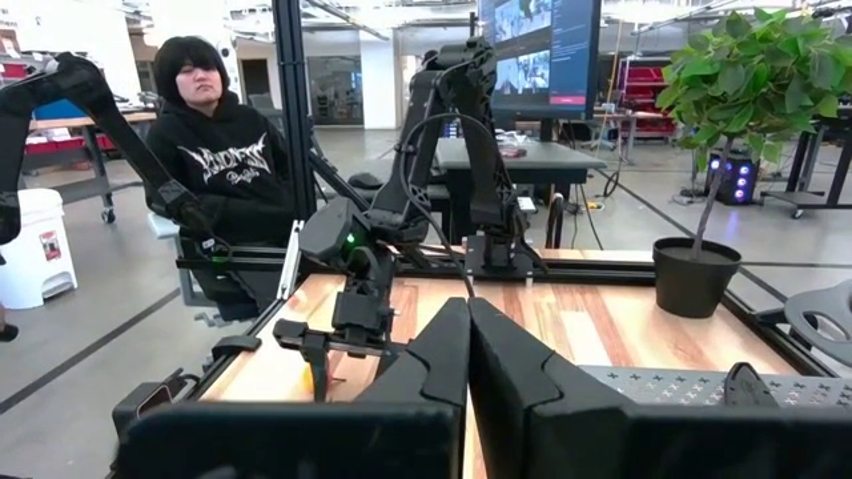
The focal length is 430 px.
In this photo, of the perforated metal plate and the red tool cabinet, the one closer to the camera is the perforated metal plate.
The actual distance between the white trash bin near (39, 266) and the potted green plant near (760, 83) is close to 126.9 inches.
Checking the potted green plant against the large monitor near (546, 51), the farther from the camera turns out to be the large monitor.
